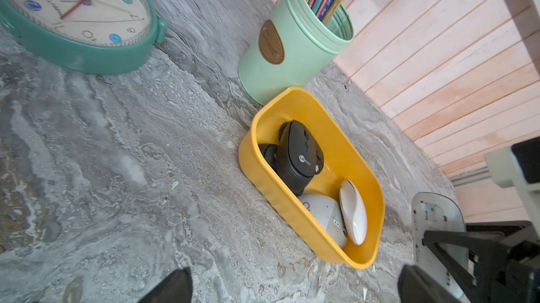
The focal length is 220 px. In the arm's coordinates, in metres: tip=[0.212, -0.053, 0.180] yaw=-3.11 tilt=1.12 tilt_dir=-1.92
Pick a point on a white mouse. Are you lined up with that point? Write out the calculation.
White mouse: at (352, 206)
Spot straight below the gripper: (187, 279)
Gap right in the picture ≈ 0.191 m
Gap up in the picture ≈ 0.087 m
Picture right, in the arm's axes = (cos(yaw), sin(yaw)) = (cos(-3.11), sin(-3.11)) = (-1.000, -0.032)
Picture up, in the arm's axes = (-sin(yaw), cos(yaw)) = (0.032, -1.000)
Move = gap right · picture right + gap up · picture up = 0.191 · (-1.000, -0.032) + 0.087 · (0.032, -1.000) = (-0.188, -0.093) m
Target = tip + move = (0.212, -0.053) + (-0.188, -0.093) = (0.024, -0.146) m
Length of the move = √((-0.188)² + (-0.093)²) = 0.210 m
Lined up (within 0.02 m)? 0.210 ≥ 0.02, so no
